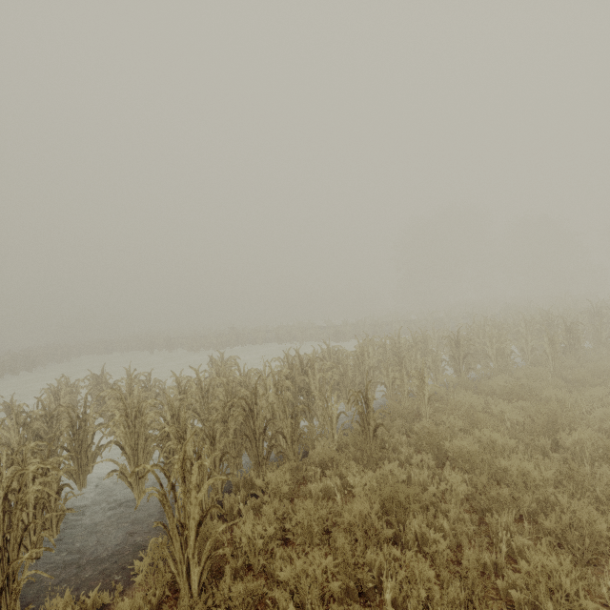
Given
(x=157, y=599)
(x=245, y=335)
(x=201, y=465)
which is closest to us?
(x=157, y=599)

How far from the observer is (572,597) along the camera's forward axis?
2.91 metres

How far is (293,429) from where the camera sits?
5836 mm

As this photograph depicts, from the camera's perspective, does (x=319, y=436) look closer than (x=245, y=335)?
Yes

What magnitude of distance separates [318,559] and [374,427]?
2.56 meters

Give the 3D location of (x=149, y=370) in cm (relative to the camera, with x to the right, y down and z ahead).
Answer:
(-1124, 471, 2200)

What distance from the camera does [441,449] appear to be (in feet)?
18.2

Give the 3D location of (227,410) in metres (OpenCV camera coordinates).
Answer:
(-1.54, 2.08, 6.03)

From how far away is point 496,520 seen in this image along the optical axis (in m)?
3.86

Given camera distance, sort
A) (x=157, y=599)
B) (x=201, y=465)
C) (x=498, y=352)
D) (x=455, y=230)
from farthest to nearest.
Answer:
(x=455, y=230)
(x=498, y=352)
(x=201, y=465)
(x=157, y=599)

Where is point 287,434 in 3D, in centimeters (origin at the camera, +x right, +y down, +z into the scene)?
(-34, 247, 584)

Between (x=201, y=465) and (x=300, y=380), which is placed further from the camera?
(x=300, y=380)

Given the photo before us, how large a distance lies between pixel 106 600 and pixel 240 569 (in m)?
1.56

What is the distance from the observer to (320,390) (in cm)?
798

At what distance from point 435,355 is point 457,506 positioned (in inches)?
294

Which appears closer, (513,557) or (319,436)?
(513,557)

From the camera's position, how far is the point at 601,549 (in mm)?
3234

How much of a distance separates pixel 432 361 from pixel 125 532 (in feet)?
29.8

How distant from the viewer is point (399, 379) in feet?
26.2
